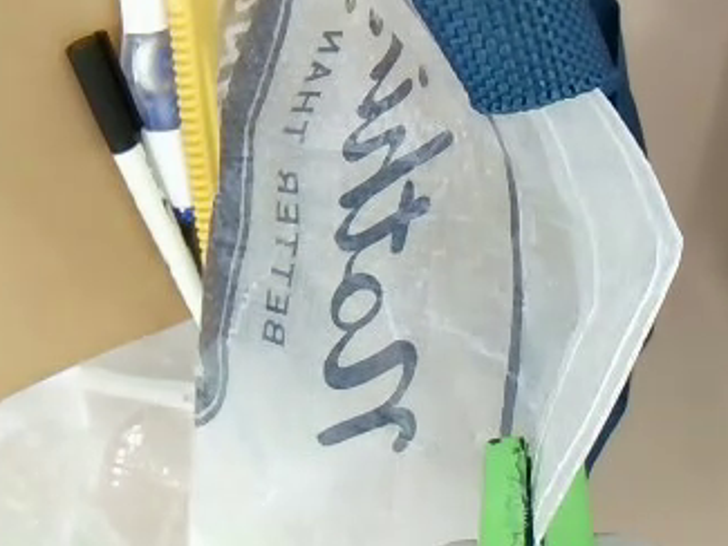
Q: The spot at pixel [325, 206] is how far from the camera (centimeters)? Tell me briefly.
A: The depth of the spot at pixel [325, 206] is 15.0 centimeters.
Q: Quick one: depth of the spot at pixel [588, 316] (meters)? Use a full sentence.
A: From the lens, the spot at pixel [588, 316] is about 0.122 meters away.
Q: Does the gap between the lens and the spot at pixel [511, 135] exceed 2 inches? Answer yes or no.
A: Yes
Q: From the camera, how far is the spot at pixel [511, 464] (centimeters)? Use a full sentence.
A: From the lens, the spot at pixel [511, 464] is about 12.5 centimeters away.
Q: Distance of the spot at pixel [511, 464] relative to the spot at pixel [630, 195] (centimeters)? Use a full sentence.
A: The 3D distance between the spot at pixel [630, 195] and the spot at pixel [511, 464] comes to 4.6 centimeters.
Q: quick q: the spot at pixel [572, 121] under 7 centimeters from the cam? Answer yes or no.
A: No
